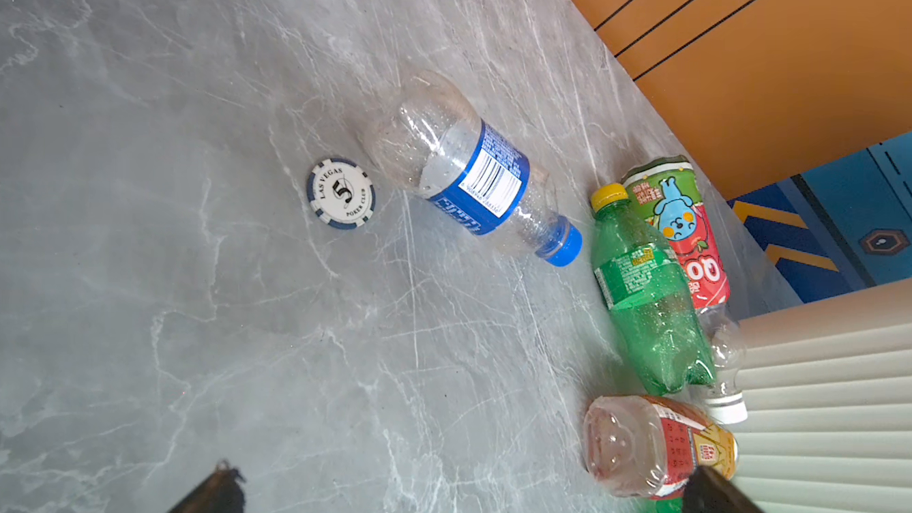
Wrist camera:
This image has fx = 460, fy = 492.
Suppose a robot must pull the white cap at x=729, y=409, not push it, so it lines up with the image centre. Which side of the white cap at x=729, y=409 should the gripper hold, right or left?
(A) left (B) right
A
Dragging the yellow cap at x=611, y=194 to the right in the image: away from the centre or toward the centre?
(A) toward the centre (B) away from the centre
B
